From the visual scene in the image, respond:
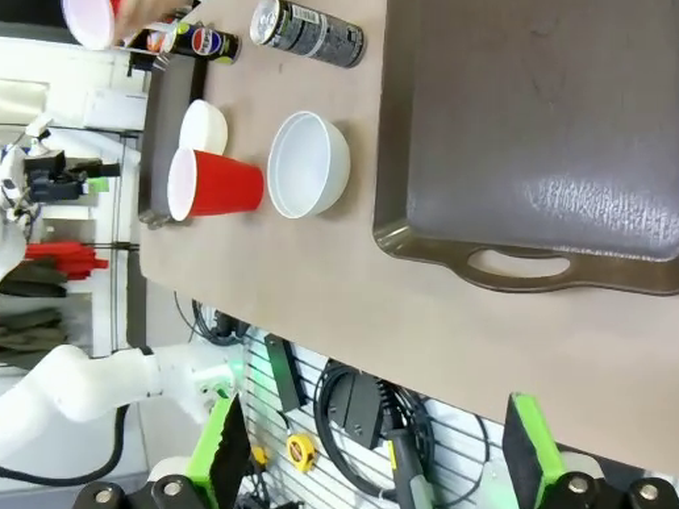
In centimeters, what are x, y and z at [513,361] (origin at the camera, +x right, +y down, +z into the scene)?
(13.6, 8.3, 35.0)

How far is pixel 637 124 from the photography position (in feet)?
0.887

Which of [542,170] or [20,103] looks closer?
[542,170]

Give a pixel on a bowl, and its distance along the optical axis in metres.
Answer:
[305,165], 0.551 metres

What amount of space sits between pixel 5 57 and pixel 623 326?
4.304 meters

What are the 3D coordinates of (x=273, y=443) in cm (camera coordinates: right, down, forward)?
(-13.5, 37.5, 89.2)

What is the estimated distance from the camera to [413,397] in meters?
0.609

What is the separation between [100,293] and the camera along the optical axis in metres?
3.730

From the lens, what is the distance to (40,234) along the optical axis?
3382mm

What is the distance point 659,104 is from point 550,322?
0.177 metres

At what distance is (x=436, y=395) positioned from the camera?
1.340 ft

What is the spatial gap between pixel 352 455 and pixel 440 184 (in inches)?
19.43

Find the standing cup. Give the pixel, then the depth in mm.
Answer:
(213, 183), 579 mm

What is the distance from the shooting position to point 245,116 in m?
0.689

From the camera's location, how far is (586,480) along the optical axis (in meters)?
0.089

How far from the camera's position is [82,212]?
11.794 ft

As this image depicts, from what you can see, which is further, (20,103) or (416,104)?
(20,103)

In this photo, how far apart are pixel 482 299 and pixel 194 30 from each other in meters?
0.605
